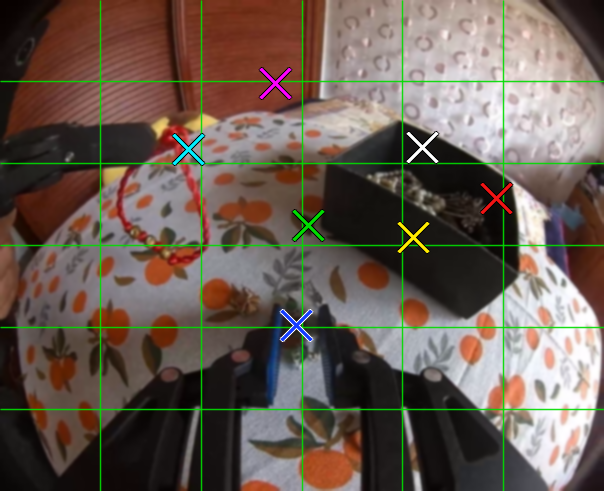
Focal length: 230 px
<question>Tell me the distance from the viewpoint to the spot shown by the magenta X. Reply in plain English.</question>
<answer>From the lens, the spot shown by the magenta X is about 88.5 centimeters away.</answer>
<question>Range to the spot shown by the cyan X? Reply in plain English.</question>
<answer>Seen from the camera, the spot shown by the cyan X lies at a depth of 25.9 centimeters.</answer>
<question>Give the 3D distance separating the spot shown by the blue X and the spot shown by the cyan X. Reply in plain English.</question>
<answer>The 3D distance between the spot shown by the blue X and the spot shown by the cyan X comes to 26.7 centimeters.</answer>
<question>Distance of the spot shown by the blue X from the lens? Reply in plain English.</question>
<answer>The picture puts the spot shown by the blue X at a depth of 12.7 centimeters.</answer>
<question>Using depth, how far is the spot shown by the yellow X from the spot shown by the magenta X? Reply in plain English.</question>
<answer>As the crow flies, the spot shown by the yellow X to the spot shown by the magenta X is 112.7 centimeters.</answer>
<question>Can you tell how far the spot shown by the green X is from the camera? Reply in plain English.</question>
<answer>From the lens, the spot shown by the green X is about 17.4 centimeters away.</answer>
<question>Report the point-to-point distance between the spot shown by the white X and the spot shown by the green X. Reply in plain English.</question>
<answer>Going straight from the spot shown by the white X to the spot shown by the green X covers 13.7 centimeters.</answer>
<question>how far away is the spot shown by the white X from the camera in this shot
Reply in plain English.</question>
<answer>As far as I can tell, the spot shown by the white X is 18.3 centimeters from the camera.</answer>
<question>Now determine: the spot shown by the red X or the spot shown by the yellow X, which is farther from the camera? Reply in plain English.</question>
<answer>Given the spot shown by the red X and the spot shown by the yellow X, the farther one from the lens is the spot shown by the red X.</answer>
